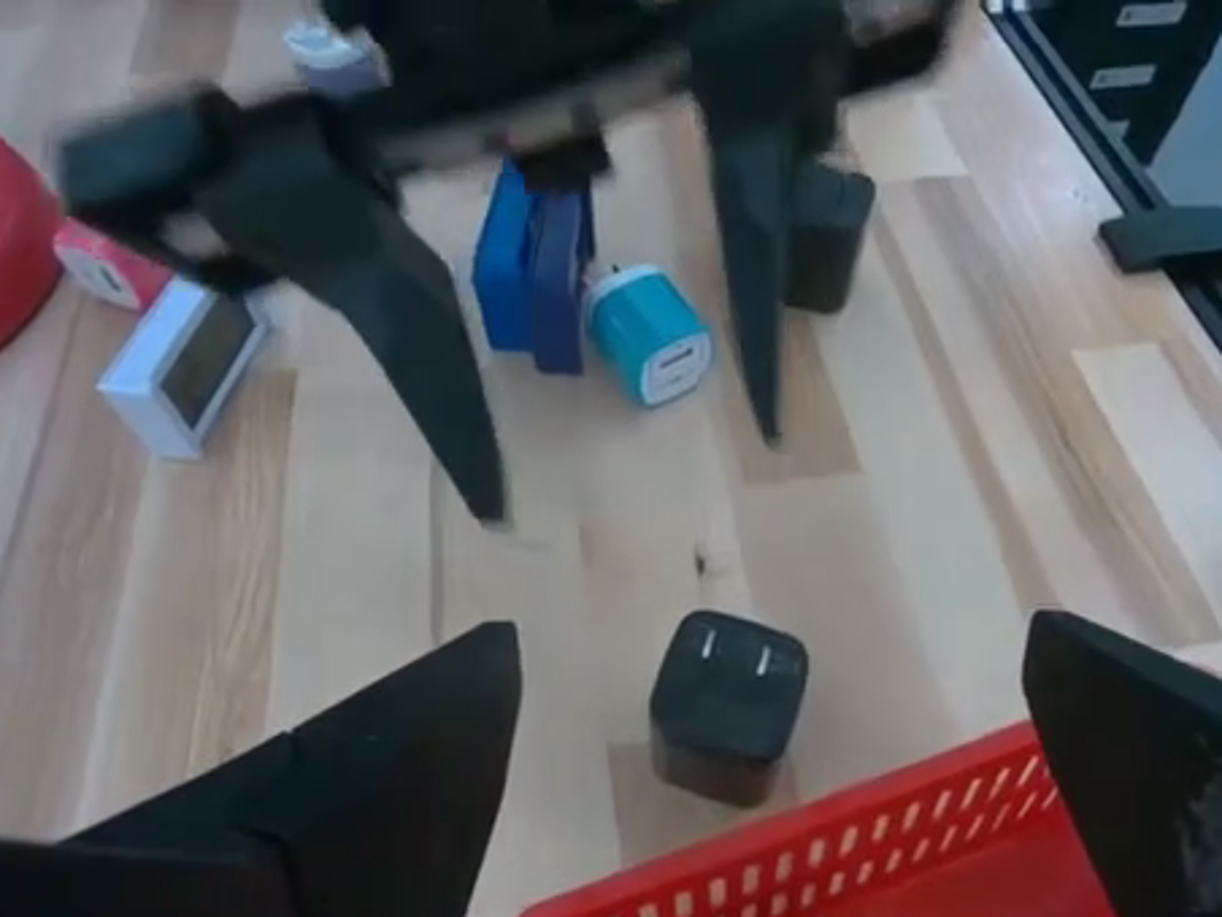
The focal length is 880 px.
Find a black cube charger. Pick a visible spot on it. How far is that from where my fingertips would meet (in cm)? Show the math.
Where the fingertips would meet: pixel (785, 649), depth ~ 11.0 cm
Black cube charger: pixel (725, 696), depth ~ 19.4 cm
Ahead = object depth - fingertip depth = 19.4 - 11.0 = 8.4 cm
Right of the fingertips ~ -0.5 cm
Down from the fingertips ~ 2.5 cm
Distance = sqrt(ahead**2 + right**2 + down**2) = sqrt(8.4**2 + (-0.5)**2 + 2.5**2) = 8.8 cm
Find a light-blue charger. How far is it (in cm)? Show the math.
Pixel: (652, 331)
Edge pixels: (609, 276), (689, 392)
Size in pixels = sqrt((689 - 609)**2 + (392 - 276)**2) = 141 px
Physical size ~ 4.5 cm
Depth = focal length * physical size / size in pixels = 880 * 4.5 / 141 = 28.1 cm
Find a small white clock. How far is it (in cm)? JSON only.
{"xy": [187, 353], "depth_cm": 26.2}
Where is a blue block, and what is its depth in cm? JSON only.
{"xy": [544, 258], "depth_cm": 28.0}
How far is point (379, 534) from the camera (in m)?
0.260
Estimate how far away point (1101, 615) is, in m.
0.251
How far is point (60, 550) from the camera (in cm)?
25.5
